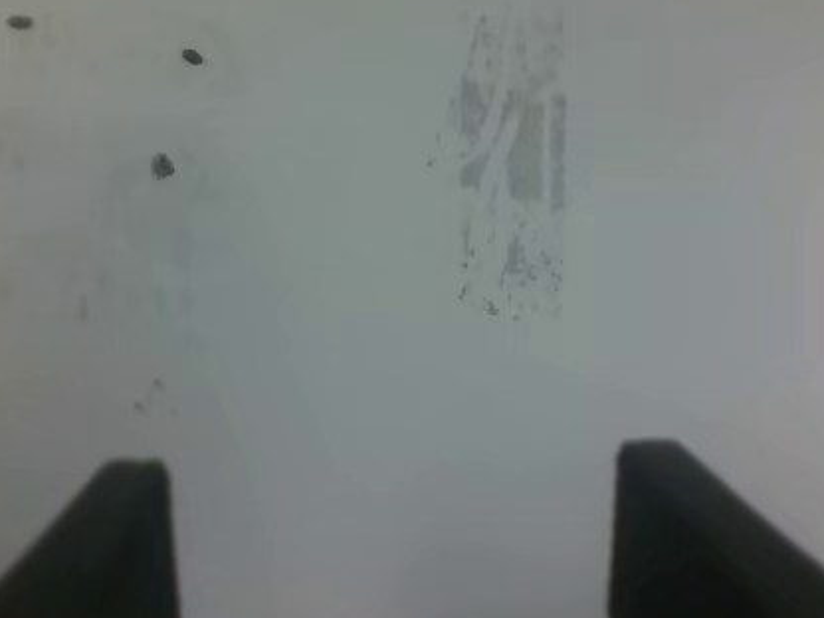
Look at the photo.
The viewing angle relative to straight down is 36°.
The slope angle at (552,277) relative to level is 0°.
